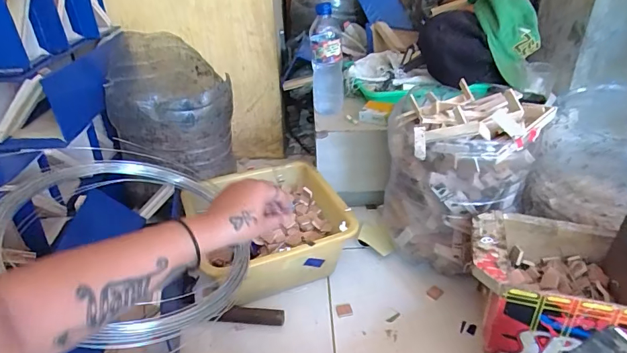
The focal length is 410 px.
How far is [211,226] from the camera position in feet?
1.508

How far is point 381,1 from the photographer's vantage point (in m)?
1.361

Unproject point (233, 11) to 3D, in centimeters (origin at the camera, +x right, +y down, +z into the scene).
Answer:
(-18.1, -37.3, 92.3)

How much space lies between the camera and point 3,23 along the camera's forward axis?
1.912 feet

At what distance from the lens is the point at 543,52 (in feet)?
3.755

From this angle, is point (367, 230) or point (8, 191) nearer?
point (8, 191)

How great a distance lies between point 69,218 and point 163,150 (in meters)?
0.199

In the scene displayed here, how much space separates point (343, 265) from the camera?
0.793 meters

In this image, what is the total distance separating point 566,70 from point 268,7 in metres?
0.785

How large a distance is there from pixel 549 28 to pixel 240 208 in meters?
1.091

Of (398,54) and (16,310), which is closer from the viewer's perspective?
(16,310)

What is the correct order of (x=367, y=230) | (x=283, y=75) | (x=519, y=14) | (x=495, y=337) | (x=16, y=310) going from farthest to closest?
(x=283, y=75), (x=519, y=14), (x=367, y=230), (x=495, y=337), (x=16, y=310)

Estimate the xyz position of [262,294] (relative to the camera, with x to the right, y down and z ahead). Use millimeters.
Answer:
(-88, 202, 712)

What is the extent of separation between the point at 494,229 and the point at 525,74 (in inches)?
18.46

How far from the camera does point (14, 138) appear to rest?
0.710 metres

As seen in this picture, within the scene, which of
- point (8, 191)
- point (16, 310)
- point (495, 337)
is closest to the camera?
point (16, 310)

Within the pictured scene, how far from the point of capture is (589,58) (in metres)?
1.011

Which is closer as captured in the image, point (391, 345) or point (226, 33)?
point (391, 345)

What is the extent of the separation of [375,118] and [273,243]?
347 mm

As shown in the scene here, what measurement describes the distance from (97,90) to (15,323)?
0.604 m

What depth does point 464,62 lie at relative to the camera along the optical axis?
899 mm

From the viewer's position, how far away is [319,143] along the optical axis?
2.775 ft

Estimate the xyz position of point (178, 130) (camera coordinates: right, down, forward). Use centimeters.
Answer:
(-24.7, -8.4, 75.7)
